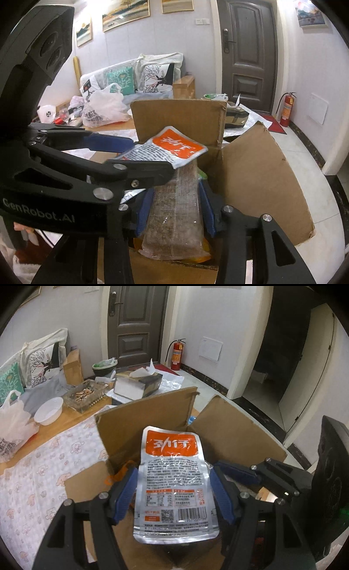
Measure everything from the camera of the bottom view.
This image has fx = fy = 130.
Prompt: depth of the tissue box located at (137, 384)
(in mm)
Response: 338mm

Prompt: Given 220mm, is the silver snack pouch located at (172, 482) nearer the camera than that?
Response: yes

Prompt: In three-dimensional space, how far apart are the open cardboard box located at (148, 417) and the tissue box located at (137, 384)? (in mm)
Response: 228mm

Prompt: the open cardboard box located at (148, 417) vs the spot at (73, 459), which is further away
Response: the spot at (73, 459)

Prompt: Would you say the spot at (212, 408) is behind the spot at (220, 475), depth-wise, from the camera's view?
Response: yes

Prompt: Pick the nearer of the spot at (240, 441) and the spot at (252, 397).
Response: the spot at (240, 441)

Prompt: Does the spot at (184, 351) sit beyond the 1000mm mark from the camera?
Response: yes

